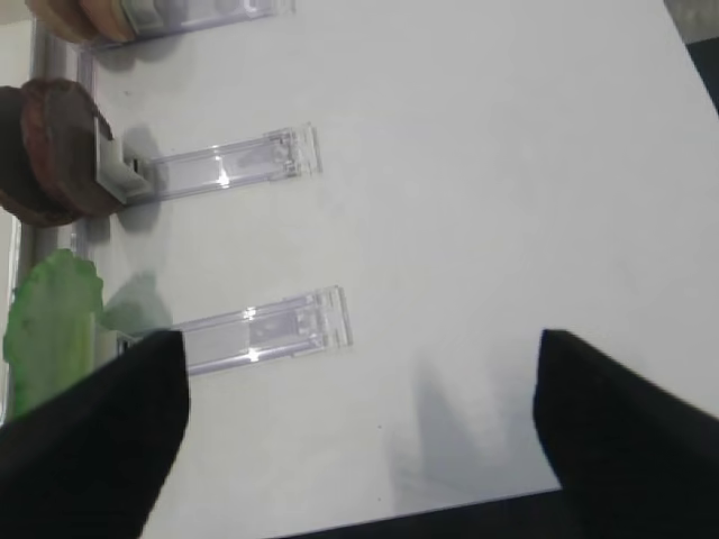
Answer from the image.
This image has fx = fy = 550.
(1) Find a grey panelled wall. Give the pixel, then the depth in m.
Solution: grey panelled wall not visible
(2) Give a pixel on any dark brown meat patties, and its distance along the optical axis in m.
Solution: (51, 152), 0.304 meters
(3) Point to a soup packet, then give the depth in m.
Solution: no soup packet visible
